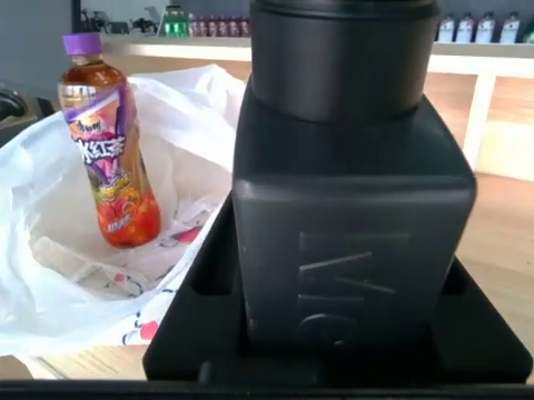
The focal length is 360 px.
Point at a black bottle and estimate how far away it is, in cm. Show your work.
Location: (354, 185)
Edges: (234, 177), (473, 177)
Size in the image = 473 - 234 = 239 px
Physical size ≈ 3.4 cm
Depth = focal length · physical size / size in the image = 360 · 3.4 / 239 = 5.1 cm
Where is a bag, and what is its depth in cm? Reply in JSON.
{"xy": [42, 290], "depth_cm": 26.6}
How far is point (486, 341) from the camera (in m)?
0.07
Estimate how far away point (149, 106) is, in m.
0.39
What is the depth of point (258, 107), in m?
0.07
